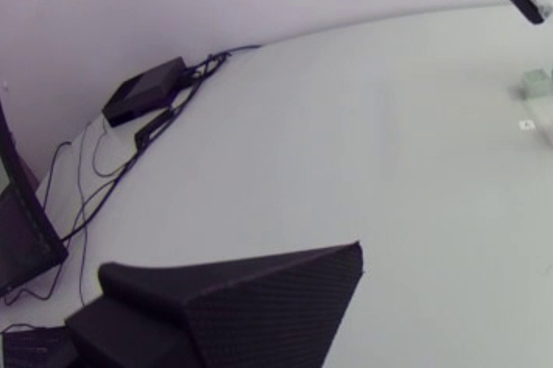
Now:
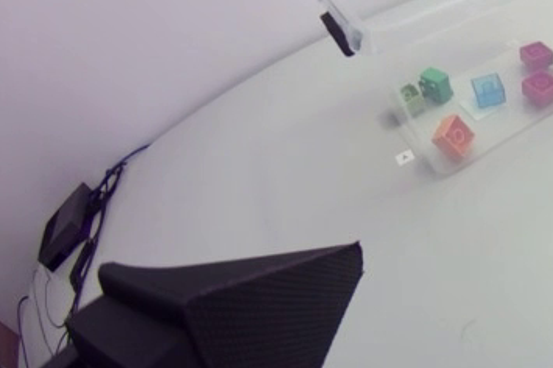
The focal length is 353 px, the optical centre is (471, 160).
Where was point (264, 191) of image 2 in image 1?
[386, 115]
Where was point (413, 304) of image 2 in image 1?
[508, 238]
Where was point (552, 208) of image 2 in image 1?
out of view
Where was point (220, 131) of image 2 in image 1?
[346, 56]
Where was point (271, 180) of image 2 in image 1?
[396, 108]
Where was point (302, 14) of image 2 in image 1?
out of view
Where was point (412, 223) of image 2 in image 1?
[521, 177]
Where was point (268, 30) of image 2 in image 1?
out of view
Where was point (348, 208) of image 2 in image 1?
[466, 149]
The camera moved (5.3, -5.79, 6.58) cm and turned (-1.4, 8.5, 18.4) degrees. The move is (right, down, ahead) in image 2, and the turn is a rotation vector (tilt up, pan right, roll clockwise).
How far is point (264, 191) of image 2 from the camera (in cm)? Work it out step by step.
In image 1: (386, 115)
Lens distortion: too large to triangulate
Depth ≈ 36.7 cm
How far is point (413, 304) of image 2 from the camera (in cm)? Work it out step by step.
In image 1: (508, 238)
Lens distortion: too large to triangulate
Depth ≈ 26.5 cm
